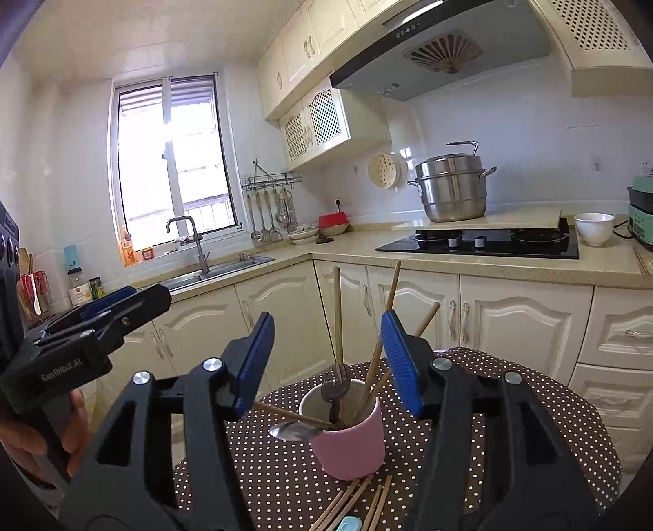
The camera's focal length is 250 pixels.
**Question:** Work out how much farther the spot at column 380, row 373 lies from the camera than the metal spoon at pixel column 294, row 431 does. Use a full sentence.
**Answer:** The depth gap between the metal spoon at pixel column 294, row 431 and the farther spot at column 380, row 373 is 235 mm.

**Question:** Please compare the pink cup at pixel column 354, row 449 and the spot at column 429, row 130 and say which is nearer to the camera. Use a full sentence.
**Answer:** Looking at the pink cup at pixel column 354, row 449 and the spot at column 429, row 130, what sits nearer the lens is the pink cup at pixel column 354, row 449.

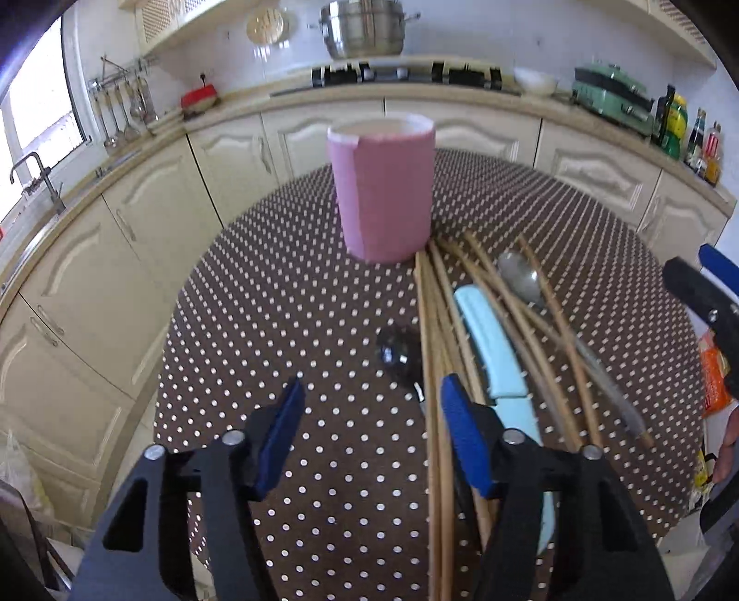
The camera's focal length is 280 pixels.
**Question:** Work out how much farther the spot at column 275, row 303 lies from the camera than the tall pink cylindrical holder at pixel column 384, row 194 does. Use a full sentence.
**Answer:** The depth gap between the tall pink cylindrical holder at pixel column 384, row 194 and the farther spot at column 275, row 303 is 30 mm.

**Question:** Please compare the dark spoon at pixel column 395, row 354 and the spot at column 409, row 281 and say which is nearer to the camera. Use a full sentence.
**Answer:** Looking at the dark spoon at pixel column 395, row 354 and the spot at column 409, row 281, what sits nearer the lens is the dark spoon at pixel column 395, row 354.

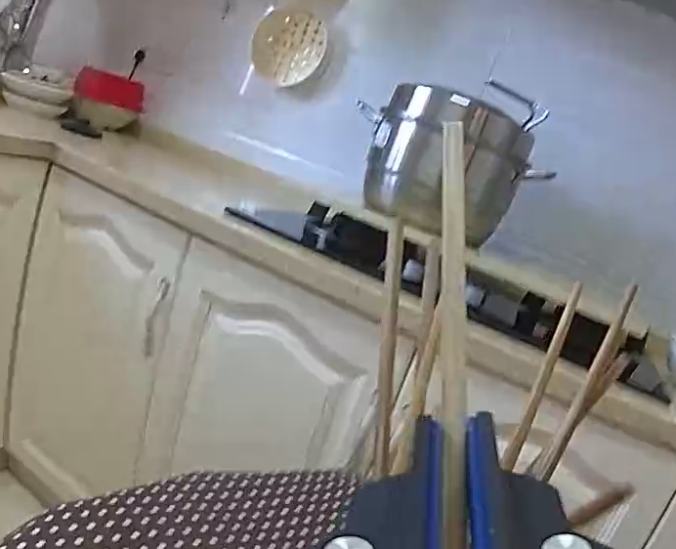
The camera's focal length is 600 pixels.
**Question:** Work out how much farther the spot at column 100, row 347 lies from the camera than the long wooden chopstick at pixel column 454, row 265 does. Use a full sentence.
**Answer:** The depth gap between the long wooden chopstick at pixel column 454, row 265 and the farther spot at column 100, row 347 is 893 mm.

**Question:** Please compare the spot at column 521, row 309 and the spot at column 584, row 71 and say which is nearer to the camera. Use a full sentence.
**Answer:** Looking at the spot at column 521, row 309 and the spot at column 584, row 71, what sits nearer the lens is the spot at column 521, row 309.

